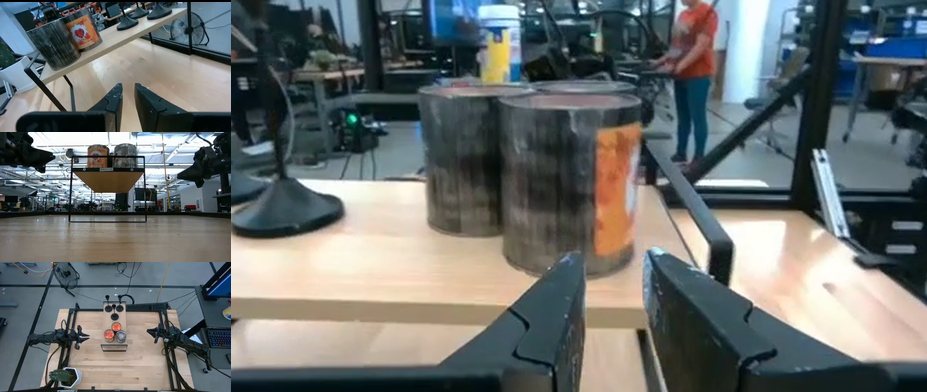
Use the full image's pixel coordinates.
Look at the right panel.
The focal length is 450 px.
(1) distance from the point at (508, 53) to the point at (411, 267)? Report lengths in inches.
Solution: The distance is about 41.2 inches.
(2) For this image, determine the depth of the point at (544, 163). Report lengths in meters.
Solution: Approximately 0.212 meters.
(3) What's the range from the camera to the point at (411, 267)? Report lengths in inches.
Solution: Maybe 9.4 inches.
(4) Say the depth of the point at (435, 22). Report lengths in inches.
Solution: That's 40.8 inches.
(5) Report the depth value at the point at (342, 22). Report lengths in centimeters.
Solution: 502.6 centimeters.
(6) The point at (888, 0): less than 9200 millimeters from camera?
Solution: Yes.
